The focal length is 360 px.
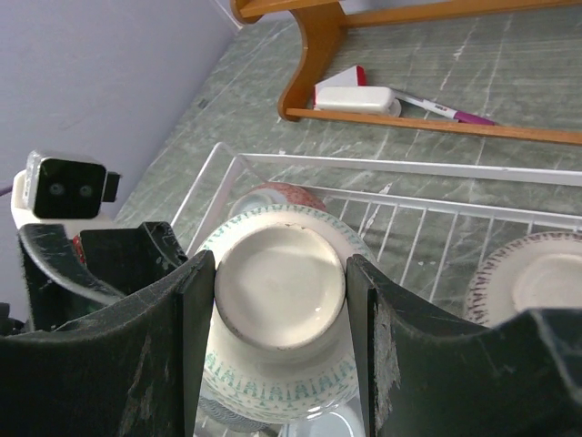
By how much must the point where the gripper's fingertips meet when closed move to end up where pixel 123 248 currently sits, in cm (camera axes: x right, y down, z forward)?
(-11.0, 0.5, 8.1)

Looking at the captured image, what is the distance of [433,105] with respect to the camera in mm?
390

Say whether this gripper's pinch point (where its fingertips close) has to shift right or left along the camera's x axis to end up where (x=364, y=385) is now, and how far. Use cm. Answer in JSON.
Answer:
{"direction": "right", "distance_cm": 2.3}

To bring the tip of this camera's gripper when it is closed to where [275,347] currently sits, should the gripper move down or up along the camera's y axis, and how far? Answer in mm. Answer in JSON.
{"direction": "down", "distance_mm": 31}

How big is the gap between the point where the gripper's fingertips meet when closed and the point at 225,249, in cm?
2.8

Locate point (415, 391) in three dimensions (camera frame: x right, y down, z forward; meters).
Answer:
(0.020, 0.030, 0.061)

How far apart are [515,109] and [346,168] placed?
18.3 cm

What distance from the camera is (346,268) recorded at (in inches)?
5.71

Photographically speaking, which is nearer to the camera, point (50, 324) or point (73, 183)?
point (50, 324)

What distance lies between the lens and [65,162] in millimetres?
233

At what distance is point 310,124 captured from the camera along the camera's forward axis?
505 millimetres

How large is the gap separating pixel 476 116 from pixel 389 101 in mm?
91

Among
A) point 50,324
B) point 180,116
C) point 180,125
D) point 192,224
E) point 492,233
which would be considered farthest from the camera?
point 180,116

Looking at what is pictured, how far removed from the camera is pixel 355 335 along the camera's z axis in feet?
0.401

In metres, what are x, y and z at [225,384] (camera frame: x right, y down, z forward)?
(-0.030, 0.070, 0.147)

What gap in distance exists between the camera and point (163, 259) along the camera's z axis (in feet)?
0.755

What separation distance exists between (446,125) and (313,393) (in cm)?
30.4

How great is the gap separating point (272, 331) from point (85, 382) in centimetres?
8.2

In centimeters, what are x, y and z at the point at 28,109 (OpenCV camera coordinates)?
(-44.3, -17.4, 58.1)

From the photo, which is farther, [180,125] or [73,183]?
[180,125]

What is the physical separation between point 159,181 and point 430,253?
1.667ft

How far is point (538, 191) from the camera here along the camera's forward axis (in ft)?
1.007

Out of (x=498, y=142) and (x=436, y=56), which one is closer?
(x=498, y=142)

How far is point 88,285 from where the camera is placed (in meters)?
0.177

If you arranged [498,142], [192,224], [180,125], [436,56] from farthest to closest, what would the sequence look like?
1. [180,125]
2. [192,224]
3. [436,56]
4. [498,142]

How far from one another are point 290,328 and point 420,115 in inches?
13.44

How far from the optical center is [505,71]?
1.232ft
